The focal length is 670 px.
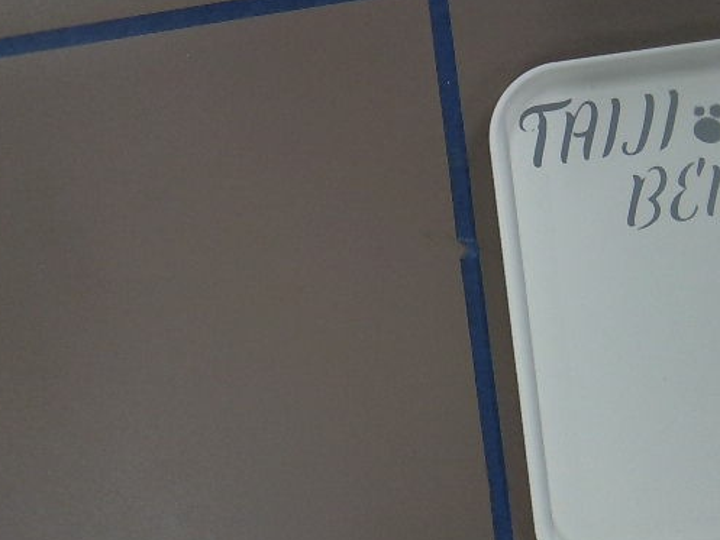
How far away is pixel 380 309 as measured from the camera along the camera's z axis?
35.2cm

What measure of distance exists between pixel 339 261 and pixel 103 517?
0.633 feet

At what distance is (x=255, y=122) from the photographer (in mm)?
347

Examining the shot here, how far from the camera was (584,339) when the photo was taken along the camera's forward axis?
1.133 ft

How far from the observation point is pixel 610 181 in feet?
1.11

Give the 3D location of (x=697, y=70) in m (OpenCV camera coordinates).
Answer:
(0.165, -0.098, 0.331)

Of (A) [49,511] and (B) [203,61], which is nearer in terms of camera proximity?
(B) [203,61]

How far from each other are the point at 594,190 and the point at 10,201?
0.30m

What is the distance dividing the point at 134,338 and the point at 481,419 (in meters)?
0.19

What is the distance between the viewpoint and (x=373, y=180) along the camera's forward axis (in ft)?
1.14

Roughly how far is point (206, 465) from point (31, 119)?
8.11 inches

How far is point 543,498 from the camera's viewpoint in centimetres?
35.0

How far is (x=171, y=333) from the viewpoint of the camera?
358mm

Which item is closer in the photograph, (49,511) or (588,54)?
(588,54)

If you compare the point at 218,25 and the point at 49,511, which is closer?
the point at 218,25

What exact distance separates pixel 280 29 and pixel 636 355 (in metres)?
0.24

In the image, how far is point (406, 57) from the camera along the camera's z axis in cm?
34.0

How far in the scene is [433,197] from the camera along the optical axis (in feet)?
1.13

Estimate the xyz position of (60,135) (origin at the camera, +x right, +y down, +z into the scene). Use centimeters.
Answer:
(-15.7, -7.1, 35.2)

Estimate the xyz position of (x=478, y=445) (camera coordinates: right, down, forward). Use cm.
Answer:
(6.2, 9.2, 35.4)

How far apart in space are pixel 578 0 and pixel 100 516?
1.209 ft
